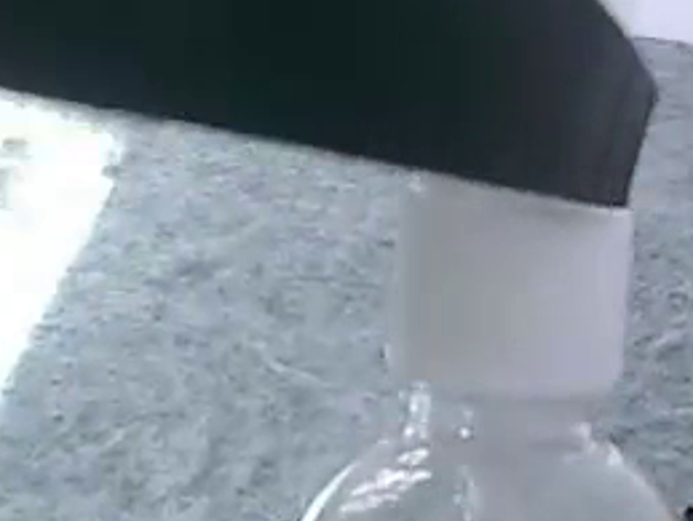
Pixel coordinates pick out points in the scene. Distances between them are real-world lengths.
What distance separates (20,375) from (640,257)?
182mm

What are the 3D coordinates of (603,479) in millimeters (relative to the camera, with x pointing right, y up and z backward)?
(23, -20, -107)

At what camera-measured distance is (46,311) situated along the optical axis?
0.373 m

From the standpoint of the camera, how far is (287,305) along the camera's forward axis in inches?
14.27

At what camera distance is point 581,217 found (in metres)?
0.093

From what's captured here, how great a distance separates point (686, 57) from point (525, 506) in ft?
1.346

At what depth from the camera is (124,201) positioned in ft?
1.388

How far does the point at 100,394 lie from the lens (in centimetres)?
33.7

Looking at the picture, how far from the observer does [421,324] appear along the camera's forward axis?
0.101 metres

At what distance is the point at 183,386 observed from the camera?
336mm

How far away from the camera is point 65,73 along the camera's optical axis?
6.3 cm

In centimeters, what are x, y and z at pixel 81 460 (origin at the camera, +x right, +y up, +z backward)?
(-6.5, -5.0, -31.6)

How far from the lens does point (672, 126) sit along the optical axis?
43.5cm

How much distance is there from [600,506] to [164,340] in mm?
258

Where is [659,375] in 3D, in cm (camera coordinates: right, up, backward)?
(8.4, -3.1, -31.7)
